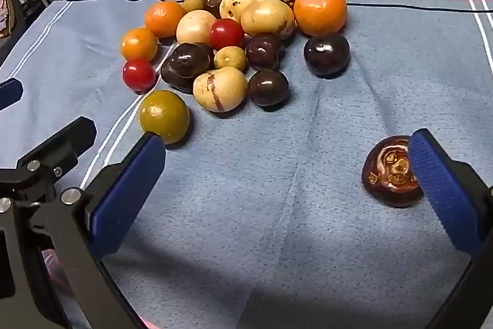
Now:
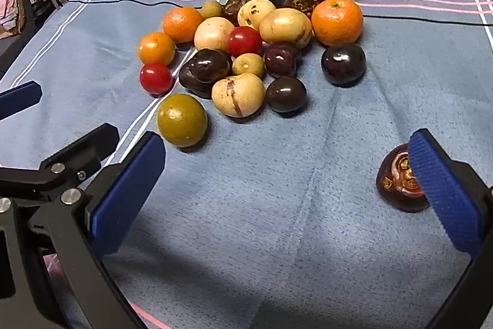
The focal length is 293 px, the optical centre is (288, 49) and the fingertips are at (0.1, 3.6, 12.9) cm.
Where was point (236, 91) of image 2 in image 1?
[216, 85]
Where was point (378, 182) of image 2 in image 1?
[364, 177]
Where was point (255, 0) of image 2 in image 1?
out of view
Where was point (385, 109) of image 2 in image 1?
[371, 101]
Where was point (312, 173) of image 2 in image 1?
[295, 169]
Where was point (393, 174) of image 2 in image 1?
[378, 168]
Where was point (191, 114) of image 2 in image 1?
[172, 111]
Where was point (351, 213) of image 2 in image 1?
[337, 209]
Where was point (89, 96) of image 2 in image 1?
[75, 95]
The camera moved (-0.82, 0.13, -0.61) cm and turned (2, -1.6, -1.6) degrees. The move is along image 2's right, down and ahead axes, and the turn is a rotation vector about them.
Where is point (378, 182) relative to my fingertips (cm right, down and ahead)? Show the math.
Match in image 1: (364, 177)
Lens distortion: too large to triangulate
Depth by eye ≈ 15.4 cm
Right of the camera ≈ 5.3 cm
Down from the camera ≈ 7.9 cm
From the fingertips = (right, down, depth) − fingertips = (5.3, 7.9, 15.4) − (0.1, 3.6, 12.9) = (5.2, 4.3, 2.5) cm
Between the fingers? no
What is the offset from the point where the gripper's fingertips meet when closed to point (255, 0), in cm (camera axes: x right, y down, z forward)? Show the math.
Match in image 1: out of view, so can't triangulate
Depth by eye ≈ 28.2 cm
Right of the camera = (x − centre x) × depth ÷ focal length = (255 − 288) × 28.2 ÷ 293 = -3.2 cm
Down from the camera = (y − centre y) × depth ÷ focal length = (0 − 49) × 28.2 ÷ 293 = -4.7 cm
From the fingertips = (right, down, depth) − fingertips = (-3.2, -4.7, 28.2) − (0.1, 3.6, 12.9) = (-3.3, -8.3, 15.3) cm
Between the fingers? no
